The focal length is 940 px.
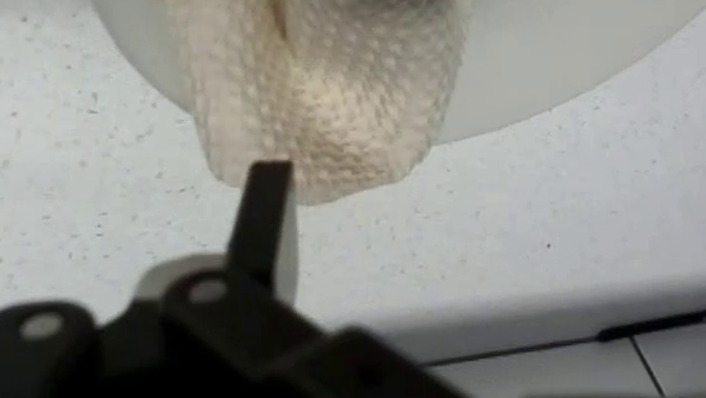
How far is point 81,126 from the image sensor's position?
37.4cm

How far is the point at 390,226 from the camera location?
51.0cm

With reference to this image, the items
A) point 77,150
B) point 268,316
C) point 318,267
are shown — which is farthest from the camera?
point 318,267

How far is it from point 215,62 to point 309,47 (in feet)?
0.081

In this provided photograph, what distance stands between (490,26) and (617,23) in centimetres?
4.2

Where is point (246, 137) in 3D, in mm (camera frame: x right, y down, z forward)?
(-28, -16, 248)

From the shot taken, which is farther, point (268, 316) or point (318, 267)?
point (318, 267)

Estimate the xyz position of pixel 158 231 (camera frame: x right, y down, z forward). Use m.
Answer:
(-0.091, 0.014, 0.447)

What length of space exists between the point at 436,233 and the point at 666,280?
0.807 ft

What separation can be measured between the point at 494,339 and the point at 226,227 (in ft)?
0.933

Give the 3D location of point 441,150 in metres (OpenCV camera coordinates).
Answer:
(0.044, -0.025, 0.469)

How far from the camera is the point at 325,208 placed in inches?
18.83

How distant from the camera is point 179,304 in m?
0.112

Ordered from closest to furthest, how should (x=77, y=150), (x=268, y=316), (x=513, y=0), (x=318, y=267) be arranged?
(x=268, y=316) < (x=513, y=0) < (x=77, y=150) < (x=318, y=267)

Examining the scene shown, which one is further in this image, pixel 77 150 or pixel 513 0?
pixel 77 150

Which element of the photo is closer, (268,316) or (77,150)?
(268,316)

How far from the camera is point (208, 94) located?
0.789ft

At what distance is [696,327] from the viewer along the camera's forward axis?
76.8 cm

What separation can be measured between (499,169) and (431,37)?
270 millimetres

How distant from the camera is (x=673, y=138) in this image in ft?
1.739

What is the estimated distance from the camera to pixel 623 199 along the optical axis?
0.570 metres

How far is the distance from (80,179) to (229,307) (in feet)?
1.009

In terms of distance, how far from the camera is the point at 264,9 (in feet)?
0.795
